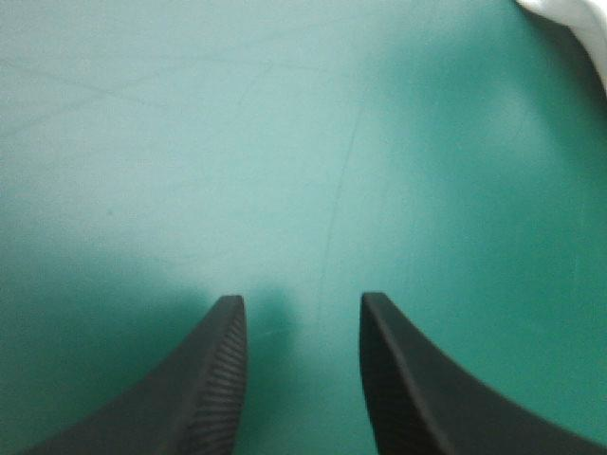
What's the lateral misalignment of the T-shirt @ <579, 19> relative to the jaws (inches)? Return JSON. Count right as positive. -> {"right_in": 4.6}
in gripper frame, up/down to the T-shirt @ <579, 19> (inches)? Return JSON. Use signs: + is down. -> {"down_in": -2.9}
